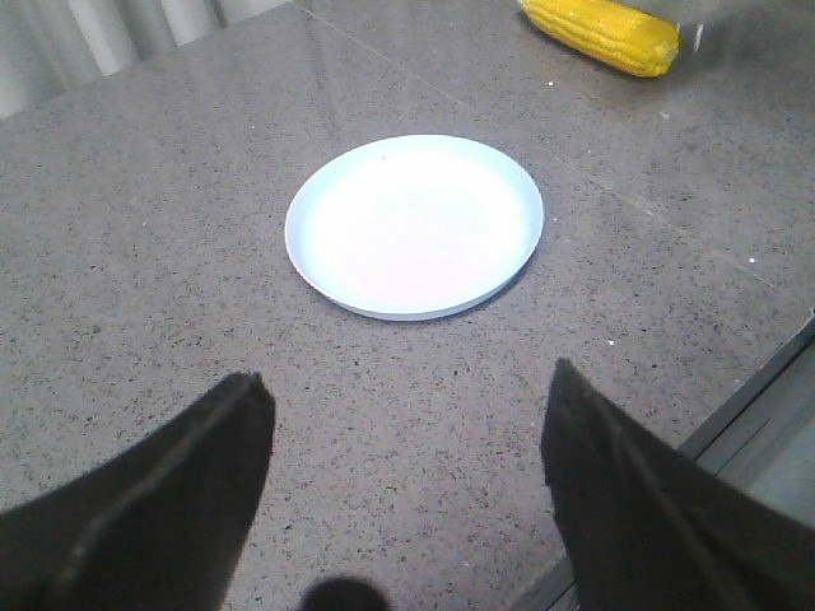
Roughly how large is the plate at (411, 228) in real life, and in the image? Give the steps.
True span ≈ 18.1 cm
Edges: (285, 227), (541, 227)
Span in the image = 541 - 285 = 256 px
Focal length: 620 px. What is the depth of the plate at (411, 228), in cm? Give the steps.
Distance from the camera = focal length · true span / span in the image = 620 · 18.1 / 256 = 43.8 cm
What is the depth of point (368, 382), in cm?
37.7
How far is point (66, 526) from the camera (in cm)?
6.7
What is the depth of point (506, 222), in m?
0.45
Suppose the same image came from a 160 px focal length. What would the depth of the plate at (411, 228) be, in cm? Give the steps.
Distance from the camera = focal length · true span / span in the image = 160 · 18.1 / 256 = 11.3 cm
